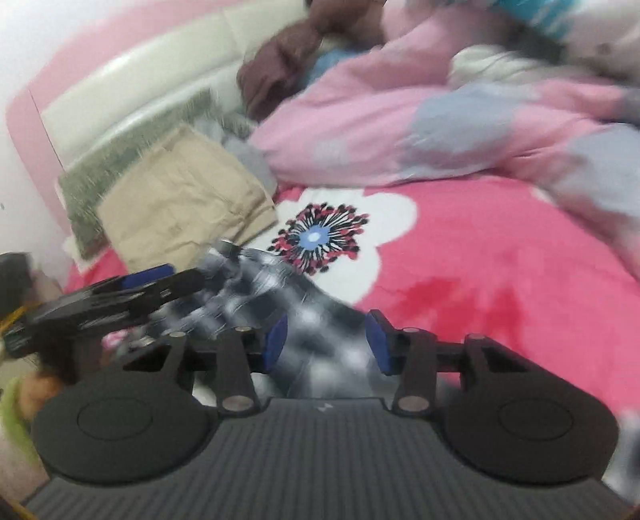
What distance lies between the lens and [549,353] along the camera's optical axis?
0.185 metres

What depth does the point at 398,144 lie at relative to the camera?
0.364 metres

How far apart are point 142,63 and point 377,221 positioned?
0.861 m

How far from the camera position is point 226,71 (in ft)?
2.631

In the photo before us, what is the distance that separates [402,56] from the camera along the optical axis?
1.537ft

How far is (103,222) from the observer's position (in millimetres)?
393

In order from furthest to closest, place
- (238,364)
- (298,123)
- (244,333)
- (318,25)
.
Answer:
(318,25), (298,123), (244,333), (238,364)

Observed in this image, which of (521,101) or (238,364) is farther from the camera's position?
(521,101)

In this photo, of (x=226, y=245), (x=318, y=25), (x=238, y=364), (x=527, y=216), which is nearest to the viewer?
(x=238, y=364)

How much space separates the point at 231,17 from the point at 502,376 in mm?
1120

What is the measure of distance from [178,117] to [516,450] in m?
0.813

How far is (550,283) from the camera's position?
22.7 centimetres

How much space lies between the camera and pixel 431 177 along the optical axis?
1.214 ft

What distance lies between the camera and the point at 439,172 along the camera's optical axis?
0.362m

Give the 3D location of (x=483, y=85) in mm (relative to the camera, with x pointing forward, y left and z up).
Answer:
(368, -246, 259)

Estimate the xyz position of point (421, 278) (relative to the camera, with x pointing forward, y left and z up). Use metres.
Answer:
(0.290, -0.097, -0.027)

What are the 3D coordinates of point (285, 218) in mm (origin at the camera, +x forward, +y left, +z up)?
(434, 56, 48)

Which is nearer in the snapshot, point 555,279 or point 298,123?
point 555,279

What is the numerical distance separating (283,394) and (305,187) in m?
0.324

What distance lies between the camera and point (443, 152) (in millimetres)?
345

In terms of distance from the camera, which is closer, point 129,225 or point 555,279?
point 555,279

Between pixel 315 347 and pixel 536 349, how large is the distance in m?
0.191
